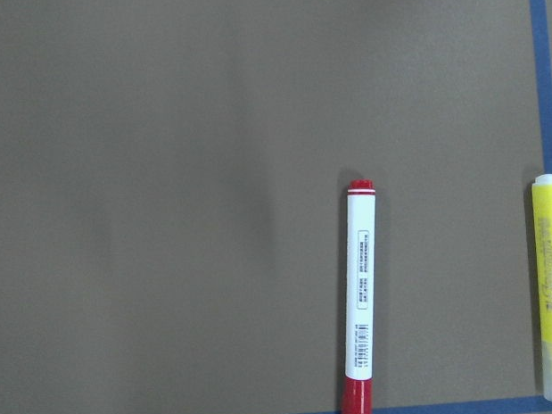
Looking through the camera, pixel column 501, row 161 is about 24.8 cm away.
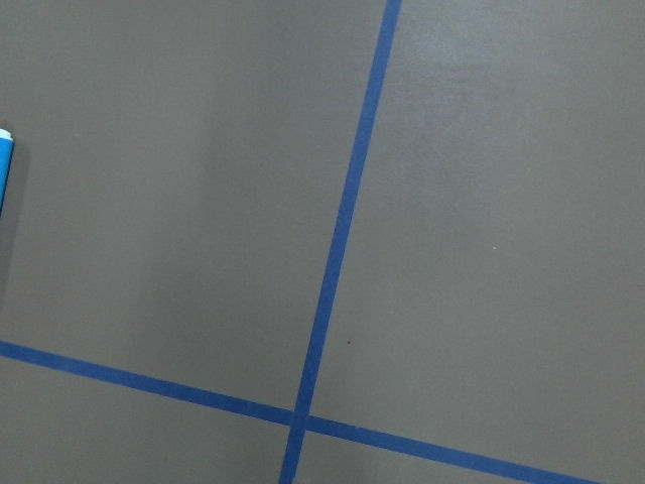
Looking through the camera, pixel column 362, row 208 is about 31.2 cm away.
